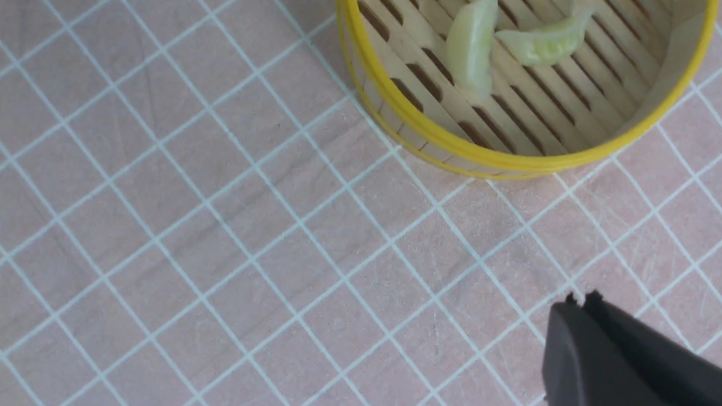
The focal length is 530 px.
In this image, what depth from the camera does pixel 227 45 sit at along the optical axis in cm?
36.8

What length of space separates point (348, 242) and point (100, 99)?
0.630 feet

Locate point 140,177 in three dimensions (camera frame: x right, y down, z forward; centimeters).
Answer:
(-14.8, -1.7, 36.1)

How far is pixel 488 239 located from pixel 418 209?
53 millimetres

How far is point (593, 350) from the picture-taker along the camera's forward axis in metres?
0.09

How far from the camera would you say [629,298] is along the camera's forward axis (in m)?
0.37

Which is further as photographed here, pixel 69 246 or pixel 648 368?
pixel 69 246

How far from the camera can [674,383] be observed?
8.1 centimetres

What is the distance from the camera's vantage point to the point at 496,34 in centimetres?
33.3

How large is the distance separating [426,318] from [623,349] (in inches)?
10.99

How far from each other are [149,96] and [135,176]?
2.16 inches

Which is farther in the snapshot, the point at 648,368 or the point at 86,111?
the point at 86,111

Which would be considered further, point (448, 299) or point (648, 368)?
point (448, 299)

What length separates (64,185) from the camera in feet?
1.18

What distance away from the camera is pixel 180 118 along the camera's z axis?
365mm

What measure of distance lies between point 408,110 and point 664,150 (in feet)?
0.68

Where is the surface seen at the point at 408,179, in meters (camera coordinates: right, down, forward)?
(0.033, -0.017, 0.369)

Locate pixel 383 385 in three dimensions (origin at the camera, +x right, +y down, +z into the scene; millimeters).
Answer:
(15, 124, 358)

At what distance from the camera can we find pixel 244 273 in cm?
36.0

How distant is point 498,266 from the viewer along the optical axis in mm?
368

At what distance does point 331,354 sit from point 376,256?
7.3 cm
